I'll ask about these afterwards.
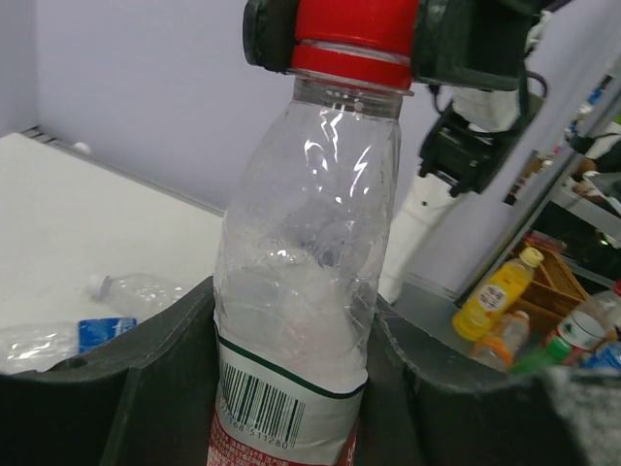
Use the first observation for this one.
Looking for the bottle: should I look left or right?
Right.

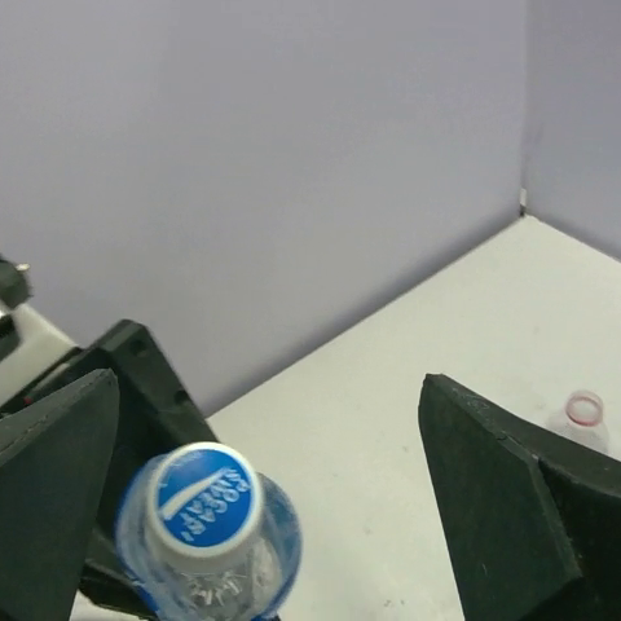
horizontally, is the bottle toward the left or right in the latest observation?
Left.

